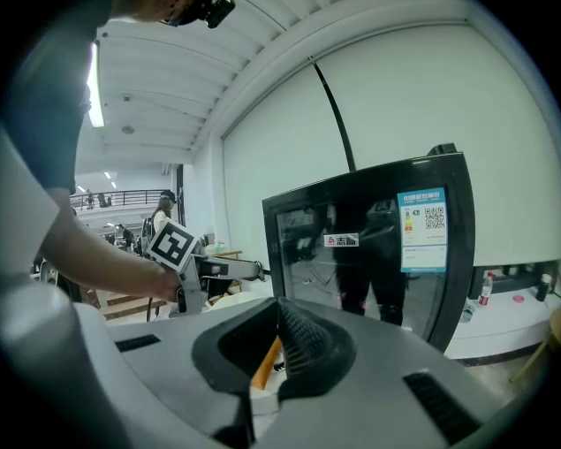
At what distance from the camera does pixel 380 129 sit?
25.15 inches

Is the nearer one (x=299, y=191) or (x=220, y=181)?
(x=299, y=191)

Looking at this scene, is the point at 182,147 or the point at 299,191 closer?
the point at 299,191

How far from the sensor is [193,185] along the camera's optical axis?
234.9cm

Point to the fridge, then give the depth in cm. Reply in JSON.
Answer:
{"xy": [370, 256], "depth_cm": 16.6}

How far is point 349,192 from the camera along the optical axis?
181mm

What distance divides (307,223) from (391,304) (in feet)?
0.62

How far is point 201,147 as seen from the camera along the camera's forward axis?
1962 mm

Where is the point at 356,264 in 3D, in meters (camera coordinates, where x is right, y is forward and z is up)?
(0.115, 0.181, -0.060)

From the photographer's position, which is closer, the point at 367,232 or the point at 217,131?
the point at 367,232

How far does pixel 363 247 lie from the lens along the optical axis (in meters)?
0.17

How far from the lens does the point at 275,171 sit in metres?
1.23

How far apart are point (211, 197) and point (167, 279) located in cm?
187.0

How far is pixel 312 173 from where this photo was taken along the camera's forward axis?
38.93 inches

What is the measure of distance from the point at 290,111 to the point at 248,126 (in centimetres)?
63.6

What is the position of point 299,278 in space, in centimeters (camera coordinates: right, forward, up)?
(3.9, 25.7, -11.0)

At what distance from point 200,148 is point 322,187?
2708mm

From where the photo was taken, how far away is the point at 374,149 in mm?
695
